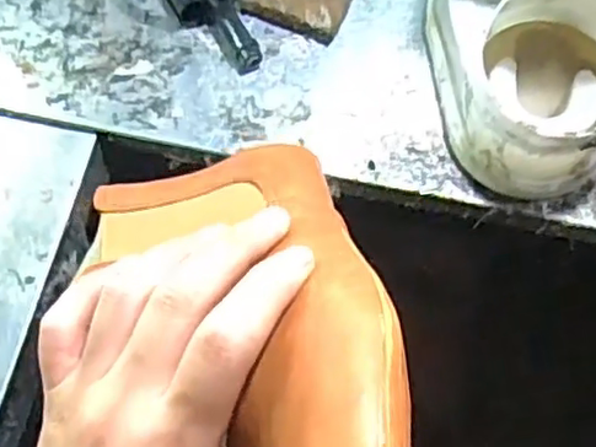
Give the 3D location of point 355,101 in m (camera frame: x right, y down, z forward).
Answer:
(0.037, -0.076, 0.482)

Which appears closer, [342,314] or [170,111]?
[342,314]

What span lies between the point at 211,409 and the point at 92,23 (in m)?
0.33

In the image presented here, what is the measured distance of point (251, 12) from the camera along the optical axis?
505 millimetres

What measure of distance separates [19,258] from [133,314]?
0.20 m

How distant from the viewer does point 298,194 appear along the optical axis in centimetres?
33.2

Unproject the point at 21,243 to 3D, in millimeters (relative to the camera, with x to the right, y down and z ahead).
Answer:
(-161, 13, 447)

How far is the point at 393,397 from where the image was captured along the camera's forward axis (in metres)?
0.23

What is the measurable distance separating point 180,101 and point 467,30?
0.18 meters

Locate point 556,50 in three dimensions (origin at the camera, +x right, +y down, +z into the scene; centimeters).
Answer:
(15.7, -10.4, 46.4)

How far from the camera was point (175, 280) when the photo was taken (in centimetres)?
27.3

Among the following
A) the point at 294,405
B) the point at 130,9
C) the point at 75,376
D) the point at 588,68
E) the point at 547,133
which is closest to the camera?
the point at 294,405

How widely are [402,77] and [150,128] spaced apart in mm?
162

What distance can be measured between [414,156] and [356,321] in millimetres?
234

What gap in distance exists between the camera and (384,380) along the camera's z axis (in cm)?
22.9

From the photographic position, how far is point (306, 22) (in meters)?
0.49

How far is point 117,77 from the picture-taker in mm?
487

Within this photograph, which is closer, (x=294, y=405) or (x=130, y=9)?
(x=294, y=405)

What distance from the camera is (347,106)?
18.89 inches

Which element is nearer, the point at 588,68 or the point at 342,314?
the point at 342,314

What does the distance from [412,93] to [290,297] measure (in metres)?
0.26

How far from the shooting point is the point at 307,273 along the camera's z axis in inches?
10.69

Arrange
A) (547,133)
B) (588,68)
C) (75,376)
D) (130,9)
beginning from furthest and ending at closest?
1. (130,9)
2. (588,68)
3. (547,133)
4. (75,376)
